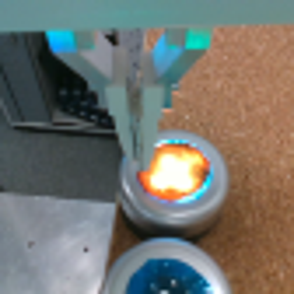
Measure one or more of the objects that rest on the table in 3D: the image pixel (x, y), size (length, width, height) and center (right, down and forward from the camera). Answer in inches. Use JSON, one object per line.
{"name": "round silver metal container", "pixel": [145, 211], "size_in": [2.6, 2.4, 1.5], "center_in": [0.7, 1.1, 9.1]}

